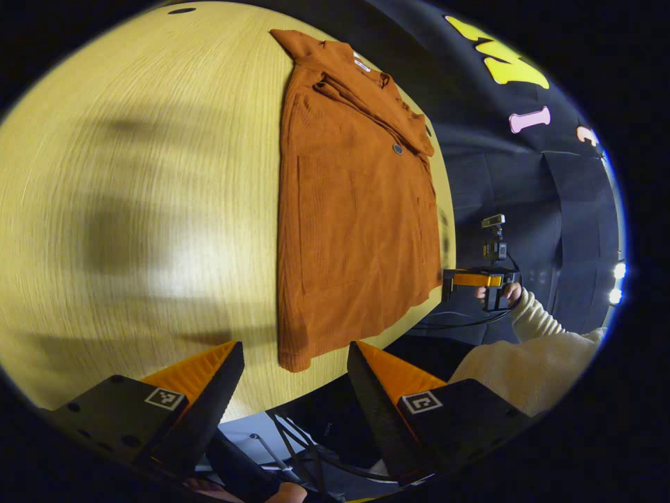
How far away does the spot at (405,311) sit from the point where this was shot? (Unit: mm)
324 millimeters
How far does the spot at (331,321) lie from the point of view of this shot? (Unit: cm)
20.5 centimeters
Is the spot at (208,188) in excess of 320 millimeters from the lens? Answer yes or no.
no
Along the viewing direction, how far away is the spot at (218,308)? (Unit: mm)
134 millimeters
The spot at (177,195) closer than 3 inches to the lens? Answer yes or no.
no
